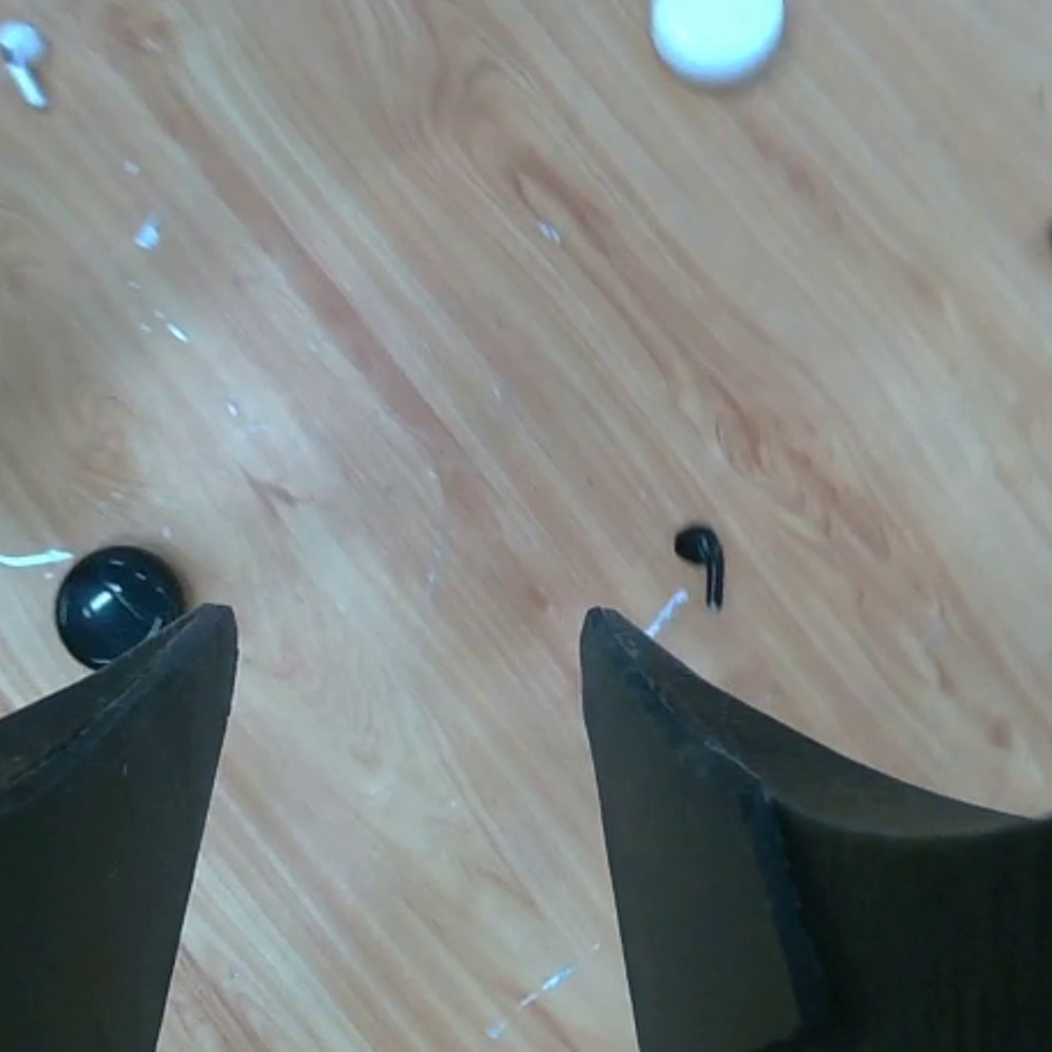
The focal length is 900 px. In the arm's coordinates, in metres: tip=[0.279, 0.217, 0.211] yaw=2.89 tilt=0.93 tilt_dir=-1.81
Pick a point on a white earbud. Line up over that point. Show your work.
White earbud: pixel (24, 47)
Going straight down, the gripper lands at: (441, 596)
Gap right in the picture: about -0.166 m
Gap up in the picture: about 0.219 m
Picture right, in the arm's axes = (cos(yaw), sin(yaw)) = (cos(2.89), sin(2.89)) = (-0.969, 0.249)
Picture up, in the arm's axes = (-sin(yaw), cos(yaw)) = (-0.249, -0.969)
Move = gap right * picture right + gap up * picture up = -0.166 * (-0.969, 0.249) + 0.219 * (-0.249, -0.969) = (0.106, -0.254) m
New position = tip + move = (0.279, 0.217) + (0.106, -0.254) = (0.385, -0.037) m
Length of the move = sqrt(0.106^2 + (-0.254)^2) = 0.275 m
Lined up to begin with (within 0.02 m)? 0.275 >= 0.02, so no
